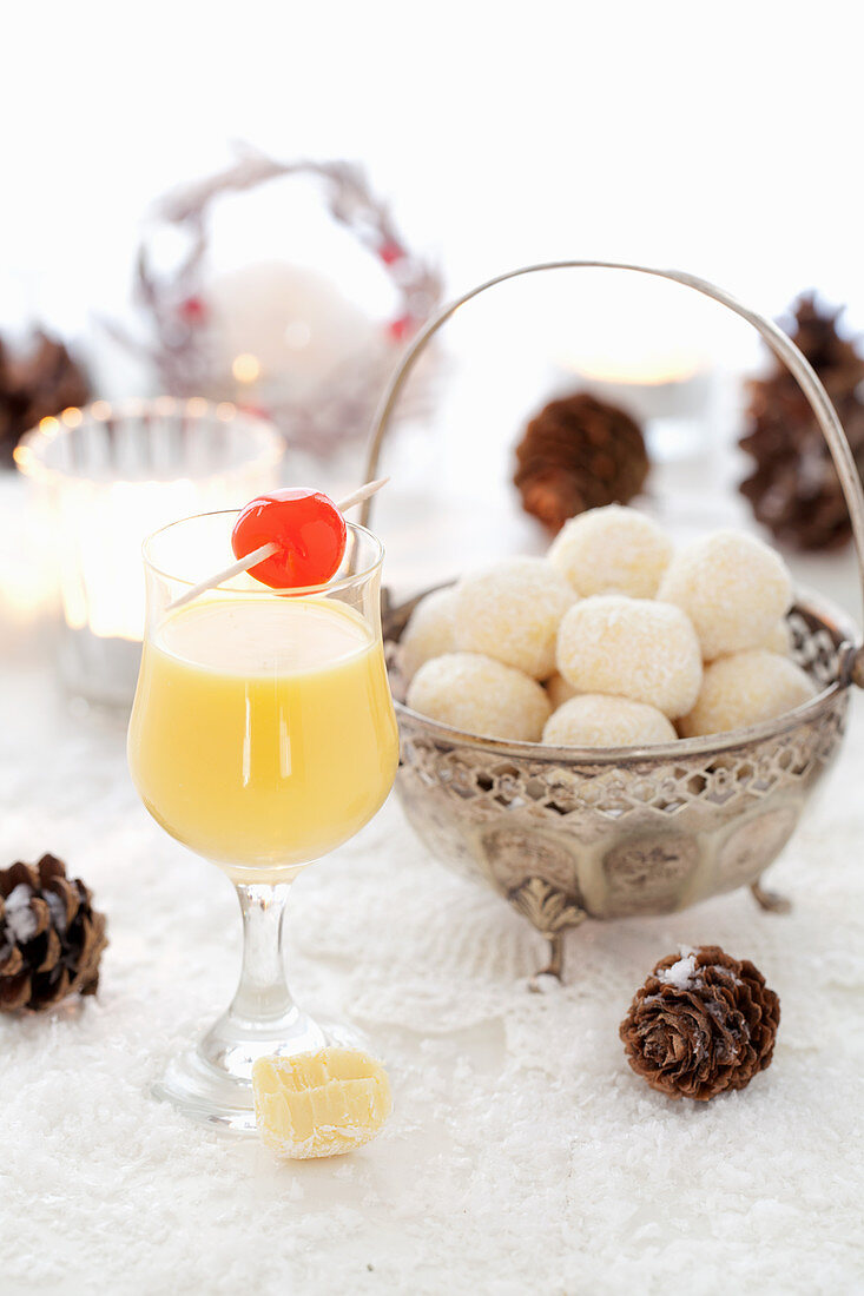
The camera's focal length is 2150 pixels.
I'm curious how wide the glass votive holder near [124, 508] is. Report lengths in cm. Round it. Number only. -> 6
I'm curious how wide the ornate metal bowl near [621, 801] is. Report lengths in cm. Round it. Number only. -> 9
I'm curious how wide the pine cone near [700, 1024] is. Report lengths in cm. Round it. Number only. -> 3
